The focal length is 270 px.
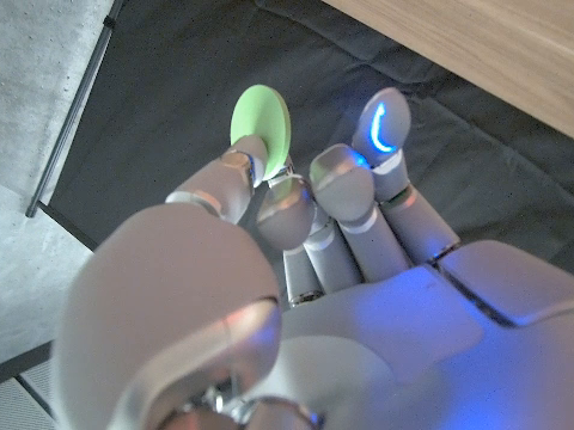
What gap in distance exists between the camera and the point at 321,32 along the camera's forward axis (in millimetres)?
594

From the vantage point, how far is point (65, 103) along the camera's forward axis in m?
0.875

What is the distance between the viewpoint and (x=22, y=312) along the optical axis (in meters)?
1.177

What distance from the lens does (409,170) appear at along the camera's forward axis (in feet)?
1.881

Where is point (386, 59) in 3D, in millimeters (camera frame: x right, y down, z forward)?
(215, -305, 558)

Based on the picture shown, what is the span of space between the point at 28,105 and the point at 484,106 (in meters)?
1.163

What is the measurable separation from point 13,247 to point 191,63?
0.878 meters

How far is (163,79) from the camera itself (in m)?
0.745

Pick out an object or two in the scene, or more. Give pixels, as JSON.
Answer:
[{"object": "coin", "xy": [262, 127]}]

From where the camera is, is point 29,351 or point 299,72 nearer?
point 299,72

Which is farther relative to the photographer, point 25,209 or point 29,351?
point 29,351

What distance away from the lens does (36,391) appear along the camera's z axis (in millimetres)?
1205

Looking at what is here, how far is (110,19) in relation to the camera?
0.775m

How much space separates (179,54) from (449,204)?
742 millimetres

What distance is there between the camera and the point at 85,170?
0.865m

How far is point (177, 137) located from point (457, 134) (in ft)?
2.252

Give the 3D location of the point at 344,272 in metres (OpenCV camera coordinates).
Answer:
(0.022, 0.020, 0.099)

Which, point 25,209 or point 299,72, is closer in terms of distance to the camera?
point 299,72
